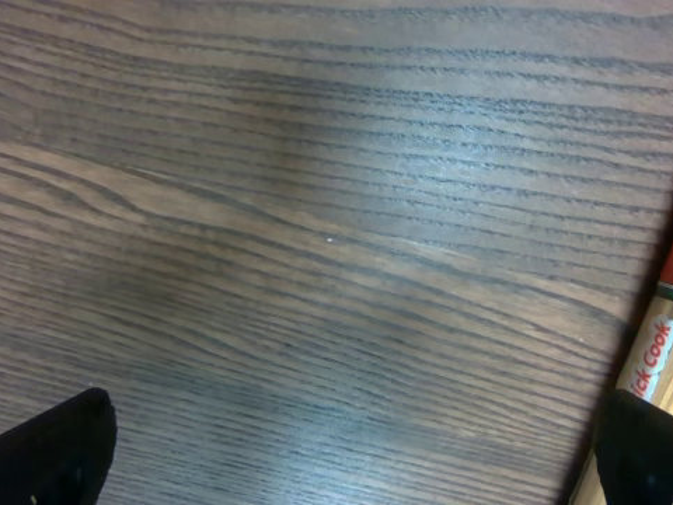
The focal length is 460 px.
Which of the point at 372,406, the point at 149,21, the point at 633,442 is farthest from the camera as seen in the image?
the point at 372,406

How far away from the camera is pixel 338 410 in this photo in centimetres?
18.5

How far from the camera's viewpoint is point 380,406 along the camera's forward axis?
18.5 cm

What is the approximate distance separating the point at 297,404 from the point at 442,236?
3.49 inches

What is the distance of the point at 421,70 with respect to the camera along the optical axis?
0.17 m

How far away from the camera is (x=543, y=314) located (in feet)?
0.59

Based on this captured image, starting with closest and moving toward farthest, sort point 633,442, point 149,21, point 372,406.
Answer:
point 633,442 → point 149,21 → point 372,406

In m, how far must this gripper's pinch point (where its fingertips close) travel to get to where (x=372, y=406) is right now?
0.10

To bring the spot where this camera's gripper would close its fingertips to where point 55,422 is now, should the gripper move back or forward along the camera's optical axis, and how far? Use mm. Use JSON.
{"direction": "back", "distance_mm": 18}

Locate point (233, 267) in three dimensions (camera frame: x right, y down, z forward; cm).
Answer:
(-3.9, 0.6, 17.6)

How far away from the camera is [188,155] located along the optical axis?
170 millimetres

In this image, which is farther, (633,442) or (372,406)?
(372,406)

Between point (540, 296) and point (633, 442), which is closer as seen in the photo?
point (633, 442)

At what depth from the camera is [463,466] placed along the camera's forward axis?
0.620 feet

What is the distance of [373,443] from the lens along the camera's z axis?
0.19 meters

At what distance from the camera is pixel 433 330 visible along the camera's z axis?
181mm

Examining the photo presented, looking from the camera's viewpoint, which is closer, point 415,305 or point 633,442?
point 633,442

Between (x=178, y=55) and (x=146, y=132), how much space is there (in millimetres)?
30

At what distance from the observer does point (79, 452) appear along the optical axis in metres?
0.08

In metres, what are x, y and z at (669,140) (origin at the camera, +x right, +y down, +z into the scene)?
(0.129, -0.043, 0.171)

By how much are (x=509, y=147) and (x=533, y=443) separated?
12.3 centimetres

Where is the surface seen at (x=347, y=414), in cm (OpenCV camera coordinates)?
(0.4, 6.6, 18.5)

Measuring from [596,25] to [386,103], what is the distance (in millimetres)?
83

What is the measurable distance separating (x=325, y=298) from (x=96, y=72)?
0.12 m

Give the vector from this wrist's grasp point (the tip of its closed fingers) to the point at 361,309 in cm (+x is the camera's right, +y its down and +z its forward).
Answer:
(0.8, -1.2, 8.4)

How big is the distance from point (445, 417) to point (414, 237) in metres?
0.08

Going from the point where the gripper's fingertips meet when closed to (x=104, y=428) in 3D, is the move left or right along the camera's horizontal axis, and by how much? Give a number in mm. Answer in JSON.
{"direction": "left", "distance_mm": 47}
